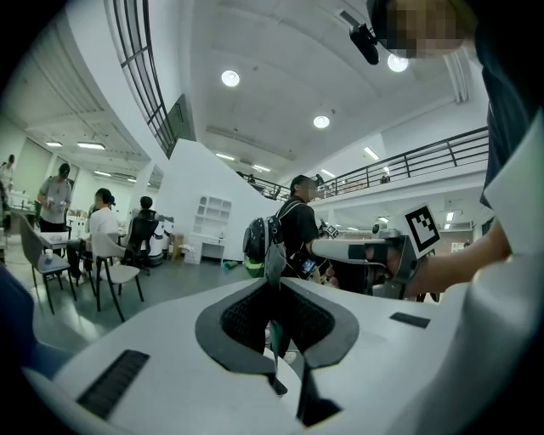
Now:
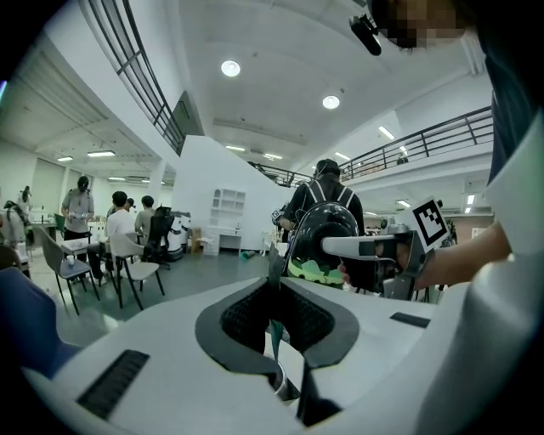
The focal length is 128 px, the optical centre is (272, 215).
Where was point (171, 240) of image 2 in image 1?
[152, 244]
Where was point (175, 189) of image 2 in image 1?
[160, 192]
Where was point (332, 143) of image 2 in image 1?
[319, 160]
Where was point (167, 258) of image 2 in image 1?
[147, 263]
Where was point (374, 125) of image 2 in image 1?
[360, 146]
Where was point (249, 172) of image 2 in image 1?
[237, 181]
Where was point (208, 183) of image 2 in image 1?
[195, 189]
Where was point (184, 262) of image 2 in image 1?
[163, 269]
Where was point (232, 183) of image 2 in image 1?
[219, 192]
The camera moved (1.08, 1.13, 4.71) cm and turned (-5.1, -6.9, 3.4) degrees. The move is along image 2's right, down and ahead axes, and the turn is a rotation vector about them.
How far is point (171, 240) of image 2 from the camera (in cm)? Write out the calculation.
Match in image 1: (152, 244)
Lens distortion: too large to triangulate
Depth by eye ≈ 248.9 cm
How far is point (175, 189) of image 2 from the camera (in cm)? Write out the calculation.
Match in image 1: (160, 192)
Lens distortion: too large to triangulate
Depth by eye ≈ 369.1 cm
